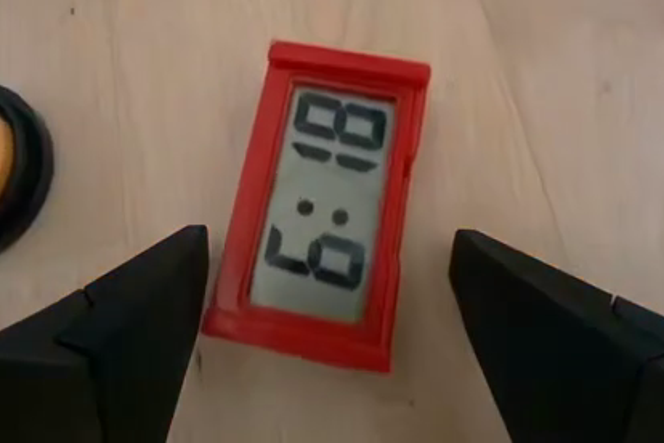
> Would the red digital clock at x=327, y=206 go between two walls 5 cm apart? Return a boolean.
True
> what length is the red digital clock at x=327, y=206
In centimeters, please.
About 6.1 cm
